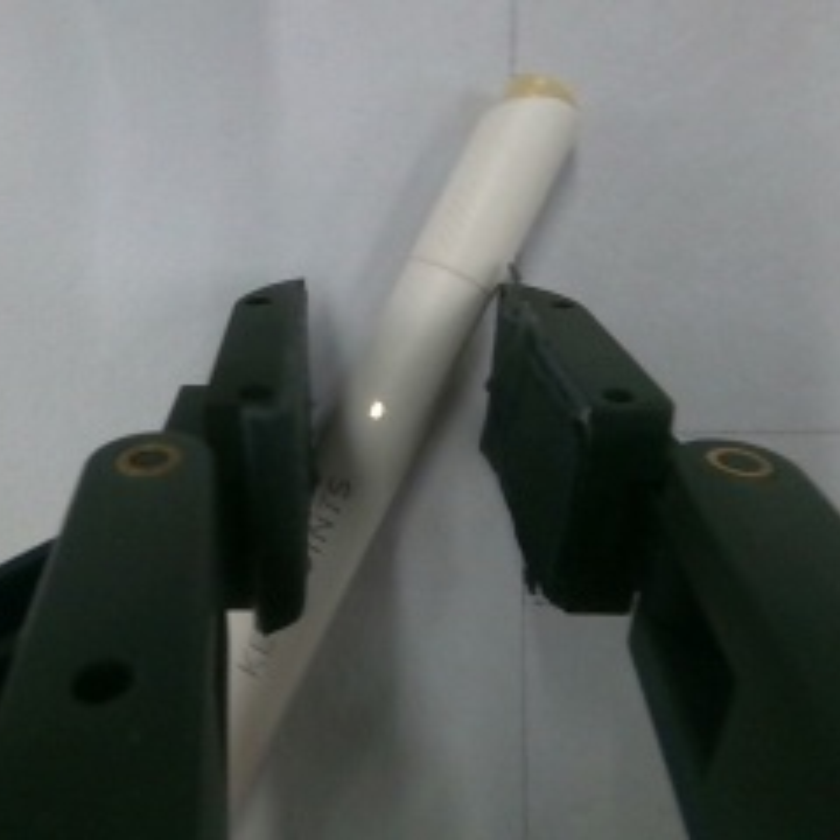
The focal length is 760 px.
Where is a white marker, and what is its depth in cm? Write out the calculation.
Position in the image: (523, 138)
Endpoints: (333, 416), (412, 455)
Span in the image = sqrt((412 - 333)^2 + (455 - 416)^2) = 88 px
True span ≈ 1.2 cm
Distance from the camera = focal length * true span / span in the image = 760 * 1.2 / 88 = 10.4 cm
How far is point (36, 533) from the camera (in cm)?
11.0
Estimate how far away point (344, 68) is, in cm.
10.7
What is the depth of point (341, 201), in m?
0.107
